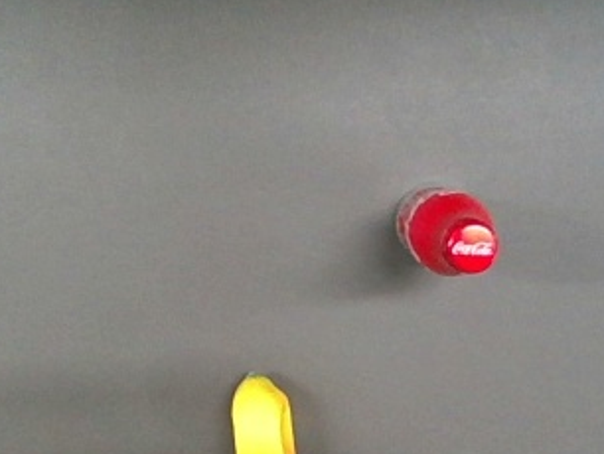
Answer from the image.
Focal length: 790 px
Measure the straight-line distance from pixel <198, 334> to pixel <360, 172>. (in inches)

6.7in

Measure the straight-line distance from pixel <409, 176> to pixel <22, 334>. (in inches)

12.1in

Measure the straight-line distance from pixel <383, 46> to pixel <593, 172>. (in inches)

7.0in

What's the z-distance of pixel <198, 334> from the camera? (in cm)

I'd estimate 58.5cm.

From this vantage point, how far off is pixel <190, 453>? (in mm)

Roughly 595mm from the viewpoint.

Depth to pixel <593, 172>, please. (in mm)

Somewhere near 572mm.

